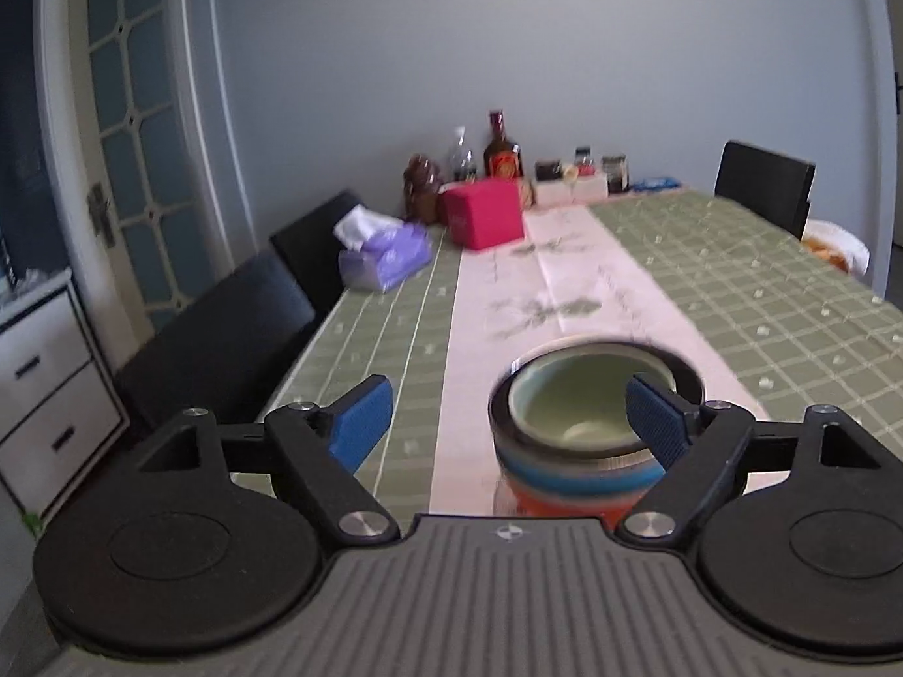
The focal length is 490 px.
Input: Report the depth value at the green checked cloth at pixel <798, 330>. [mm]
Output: about 502 mm
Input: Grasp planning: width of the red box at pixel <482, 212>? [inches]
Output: about 6.3 in
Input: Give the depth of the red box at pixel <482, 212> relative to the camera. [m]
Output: about 0.943 m
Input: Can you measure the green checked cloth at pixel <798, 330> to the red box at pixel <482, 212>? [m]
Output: about 0.619 m
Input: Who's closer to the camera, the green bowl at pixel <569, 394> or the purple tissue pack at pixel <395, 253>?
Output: the green bowl
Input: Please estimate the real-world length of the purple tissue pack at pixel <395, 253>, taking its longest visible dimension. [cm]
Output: about 18.0 cm
